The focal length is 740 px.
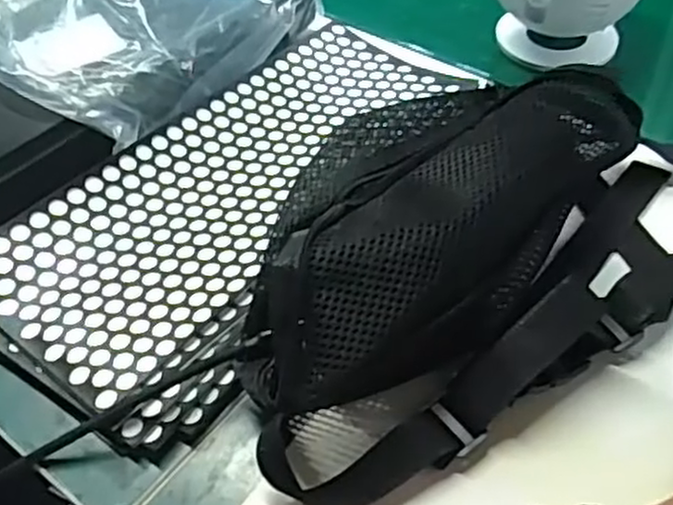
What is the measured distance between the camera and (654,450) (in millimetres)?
310

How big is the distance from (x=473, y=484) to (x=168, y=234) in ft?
0.735

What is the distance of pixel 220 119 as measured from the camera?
1.625ft

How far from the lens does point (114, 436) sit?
358 millimetres

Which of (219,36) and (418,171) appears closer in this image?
(418,171)

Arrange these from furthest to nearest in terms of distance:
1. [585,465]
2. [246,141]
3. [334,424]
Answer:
[246,141] → [334,424] → [585,465]

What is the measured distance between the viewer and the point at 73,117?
18.30 inches

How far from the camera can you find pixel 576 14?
1.655 ft

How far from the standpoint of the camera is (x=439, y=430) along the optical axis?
0.347m

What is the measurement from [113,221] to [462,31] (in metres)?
0.320

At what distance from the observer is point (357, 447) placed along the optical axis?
1.161 ft

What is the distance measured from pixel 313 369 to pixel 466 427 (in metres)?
0.084

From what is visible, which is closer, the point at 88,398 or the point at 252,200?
the point at 88,398

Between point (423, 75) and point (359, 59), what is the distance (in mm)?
51

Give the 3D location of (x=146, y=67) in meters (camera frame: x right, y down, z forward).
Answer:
(-0.129, -0.126, 0.504)

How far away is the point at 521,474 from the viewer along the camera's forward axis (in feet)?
1.085

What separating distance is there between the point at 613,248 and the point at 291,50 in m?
0.270

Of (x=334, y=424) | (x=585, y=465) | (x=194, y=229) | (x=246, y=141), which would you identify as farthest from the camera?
(x=246, y=141)

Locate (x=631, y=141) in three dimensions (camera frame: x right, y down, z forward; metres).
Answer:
(0.177, -0.067, 0.437)

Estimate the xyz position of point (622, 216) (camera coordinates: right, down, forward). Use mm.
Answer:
(173, -21, 441)

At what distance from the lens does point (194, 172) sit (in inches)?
18.57

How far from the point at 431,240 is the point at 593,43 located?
325mm

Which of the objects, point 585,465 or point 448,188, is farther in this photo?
point 448,188
